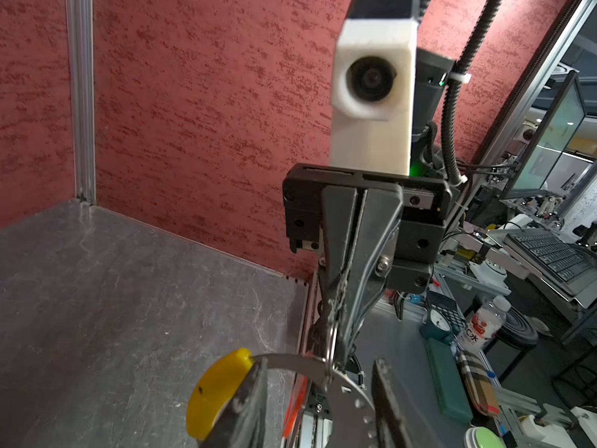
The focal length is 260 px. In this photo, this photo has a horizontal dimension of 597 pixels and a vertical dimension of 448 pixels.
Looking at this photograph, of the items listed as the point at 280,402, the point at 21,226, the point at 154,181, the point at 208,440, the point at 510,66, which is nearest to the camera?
the point at 208,440

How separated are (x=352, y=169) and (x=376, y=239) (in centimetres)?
5.9

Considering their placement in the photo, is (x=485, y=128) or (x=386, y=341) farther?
(x=386, y=341)

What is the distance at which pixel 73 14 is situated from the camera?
638mm

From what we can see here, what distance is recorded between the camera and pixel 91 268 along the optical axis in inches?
24.92

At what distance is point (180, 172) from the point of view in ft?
2.614

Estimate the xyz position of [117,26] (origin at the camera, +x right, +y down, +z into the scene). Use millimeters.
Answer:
(-423, -437, 660)

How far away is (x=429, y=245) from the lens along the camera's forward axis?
0.520 ft

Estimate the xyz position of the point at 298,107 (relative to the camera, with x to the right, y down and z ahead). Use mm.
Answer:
(3, -275, 671)

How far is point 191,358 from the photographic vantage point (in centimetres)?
53.6

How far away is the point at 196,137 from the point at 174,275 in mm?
343

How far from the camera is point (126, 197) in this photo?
0.860 meters

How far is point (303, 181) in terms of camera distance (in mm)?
159

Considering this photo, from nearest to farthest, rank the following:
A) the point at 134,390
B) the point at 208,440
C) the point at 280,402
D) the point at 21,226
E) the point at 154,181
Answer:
the point at 208,440, the point at 134,390, the point at 280,402, the point at 21,226, the point at 154,181

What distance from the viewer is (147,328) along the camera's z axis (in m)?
0.558

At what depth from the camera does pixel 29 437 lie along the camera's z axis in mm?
388

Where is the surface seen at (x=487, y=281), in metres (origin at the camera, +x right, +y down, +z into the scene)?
(0.871, 0.247, 1.154)

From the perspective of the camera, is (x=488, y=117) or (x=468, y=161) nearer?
(x=488, y=117)

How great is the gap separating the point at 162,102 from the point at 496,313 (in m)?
1.043

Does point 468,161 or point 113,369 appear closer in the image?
point 113,369

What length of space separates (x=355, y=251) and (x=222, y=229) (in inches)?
30.72

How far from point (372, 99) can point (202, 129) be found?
70.7cm

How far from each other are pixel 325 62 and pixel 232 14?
0.229m
